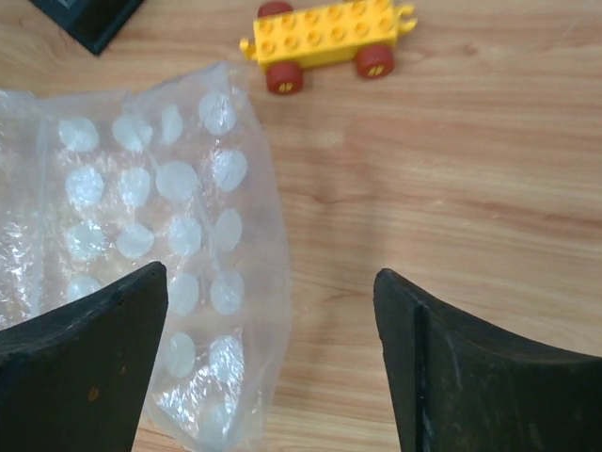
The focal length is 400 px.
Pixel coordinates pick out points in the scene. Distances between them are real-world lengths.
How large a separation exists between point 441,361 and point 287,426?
22.0cm

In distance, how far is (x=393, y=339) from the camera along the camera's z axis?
12.3 centimetres

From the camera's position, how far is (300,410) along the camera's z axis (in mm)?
274

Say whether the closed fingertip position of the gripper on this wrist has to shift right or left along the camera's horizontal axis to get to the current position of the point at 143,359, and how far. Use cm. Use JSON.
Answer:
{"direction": "left", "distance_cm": 3.7}

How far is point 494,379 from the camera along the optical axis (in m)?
0.065

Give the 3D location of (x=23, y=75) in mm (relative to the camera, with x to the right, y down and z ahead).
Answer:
(-235, -127, 329)

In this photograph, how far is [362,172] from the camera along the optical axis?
287 millimetres

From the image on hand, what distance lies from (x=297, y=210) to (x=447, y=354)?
21.3 centimetres

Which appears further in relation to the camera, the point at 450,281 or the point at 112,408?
the point at 450,281

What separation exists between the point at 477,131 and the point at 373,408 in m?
0.200

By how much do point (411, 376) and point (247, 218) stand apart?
19.4cm

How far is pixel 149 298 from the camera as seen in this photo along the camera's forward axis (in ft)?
0.421

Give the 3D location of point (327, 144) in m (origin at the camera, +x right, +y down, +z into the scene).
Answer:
(0.019, -0.059, 0.292)

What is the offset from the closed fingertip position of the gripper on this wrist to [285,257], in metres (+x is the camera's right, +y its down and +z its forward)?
(0.001, 0.005, 0.137)

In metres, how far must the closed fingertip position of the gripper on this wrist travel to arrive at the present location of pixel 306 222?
0.141

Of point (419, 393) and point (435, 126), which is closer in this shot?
point (419, 393)

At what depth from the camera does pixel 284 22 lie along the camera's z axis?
0.276 metres

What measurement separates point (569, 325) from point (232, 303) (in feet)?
0.712

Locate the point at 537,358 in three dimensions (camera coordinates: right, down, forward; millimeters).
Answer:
(38, 21, 66)

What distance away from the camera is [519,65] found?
0.928ft

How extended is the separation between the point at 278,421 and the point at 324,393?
1.45 inches

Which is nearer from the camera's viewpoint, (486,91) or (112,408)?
(112,408)

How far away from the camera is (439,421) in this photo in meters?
0.088

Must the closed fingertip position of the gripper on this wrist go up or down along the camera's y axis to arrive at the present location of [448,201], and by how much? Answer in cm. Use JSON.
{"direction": "up", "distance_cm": 3.4}

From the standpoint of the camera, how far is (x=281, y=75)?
278 mm
